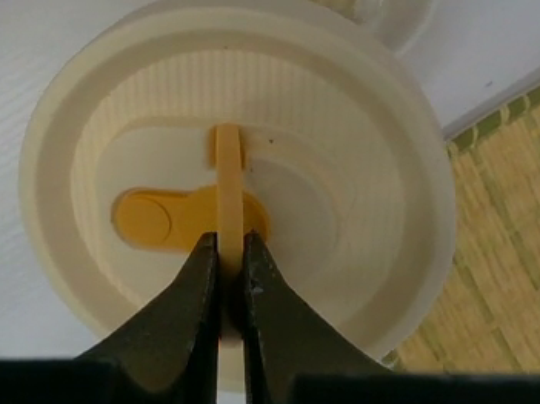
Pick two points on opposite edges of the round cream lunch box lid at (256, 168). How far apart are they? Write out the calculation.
Actual span ≈ 10.6 cm
Edge pixels: (21, 150), (451, 184)
Apparent span = sqrt((451 - 21)^2 + (184 - 150)^2) = 431 px
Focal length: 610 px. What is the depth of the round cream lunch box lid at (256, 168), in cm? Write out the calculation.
Depth = focal length * actual span / apparent span = 610 * 10.6 / 431 = 15.0 cm
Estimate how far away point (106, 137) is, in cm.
15.0
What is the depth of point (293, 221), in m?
0.153
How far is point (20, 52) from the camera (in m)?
0.277
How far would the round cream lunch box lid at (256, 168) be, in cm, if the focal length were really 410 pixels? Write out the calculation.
Depth = focal length * actual span / apparent span = 410 * 10.6 / 431 = 10.1 cm
